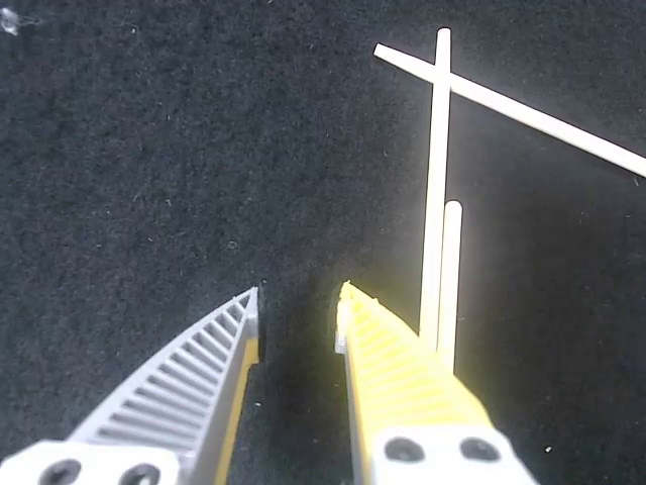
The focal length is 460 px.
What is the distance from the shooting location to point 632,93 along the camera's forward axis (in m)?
0.173

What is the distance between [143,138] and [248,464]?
11.1 centimetres

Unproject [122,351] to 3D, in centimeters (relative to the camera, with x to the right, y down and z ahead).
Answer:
(-5.8, 3.5, 14.2)

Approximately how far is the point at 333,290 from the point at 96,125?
0.325 ft

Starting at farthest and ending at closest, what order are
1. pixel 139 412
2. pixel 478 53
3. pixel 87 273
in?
pixel 478 53 → pixel 87 273 → pixel 139 412

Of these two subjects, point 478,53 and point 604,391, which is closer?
point 604,391

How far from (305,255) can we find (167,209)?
49 millimetres

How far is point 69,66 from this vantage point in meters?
0.164

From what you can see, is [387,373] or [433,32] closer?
[387,373]

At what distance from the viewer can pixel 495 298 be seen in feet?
0.502

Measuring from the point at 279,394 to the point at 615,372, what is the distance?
10.9cm

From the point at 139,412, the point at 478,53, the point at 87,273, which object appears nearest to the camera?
the point at 139,412

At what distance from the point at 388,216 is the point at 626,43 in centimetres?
11.9

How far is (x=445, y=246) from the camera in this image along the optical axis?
155 mm

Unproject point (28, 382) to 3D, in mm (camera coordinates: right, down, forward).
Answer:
(-86, 44, 139)

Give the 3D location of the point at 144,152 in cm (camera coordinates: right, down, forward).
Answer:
(-5.7, -2.9, 15.8)

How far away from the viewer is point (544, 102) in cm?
16.9

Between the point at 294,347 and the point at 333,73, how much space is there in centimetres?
9.8

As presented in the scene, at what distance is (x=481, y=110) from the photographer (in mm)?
167

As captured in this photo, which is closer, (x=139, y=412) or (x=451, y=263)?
(x=139, y=412)

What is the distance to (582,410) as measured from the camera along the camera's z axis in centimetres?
14.6

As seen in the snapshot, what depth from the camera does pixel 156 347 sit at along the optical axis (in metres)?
0.143

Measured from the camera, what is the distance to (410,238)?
15.6 centimetres
